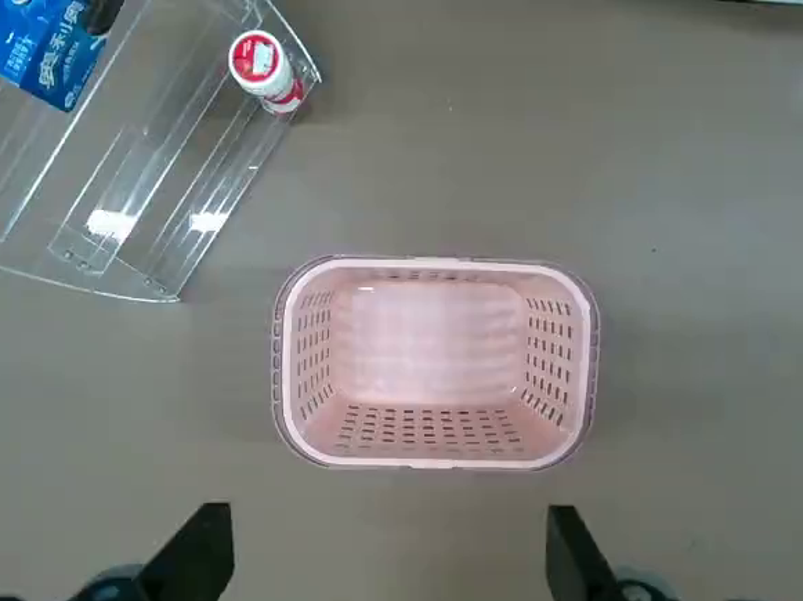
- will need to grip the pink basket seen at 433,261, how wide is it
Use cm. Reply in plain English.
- roughly 20.0 cm
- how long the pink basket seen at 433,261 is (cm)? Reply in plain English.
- I'd say 30.1 cm.
